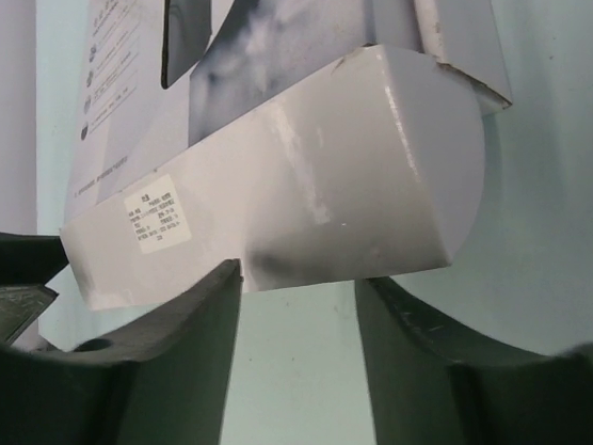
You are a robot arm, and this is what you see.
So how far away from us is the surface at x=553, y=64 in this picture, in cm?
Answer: 15.2 centimetres
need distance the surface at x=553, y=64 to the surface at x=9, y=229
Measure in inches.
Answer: 31.6 inches
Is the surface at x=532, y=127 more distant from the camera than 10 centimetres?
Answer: yes
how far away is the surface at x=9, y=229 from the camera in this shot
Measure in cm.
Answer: 69.2 centimetres
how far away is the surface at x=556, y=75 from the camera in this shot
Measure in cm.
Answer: 15.2 centimetres
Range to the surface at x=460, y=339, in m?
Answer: 0.075 metres
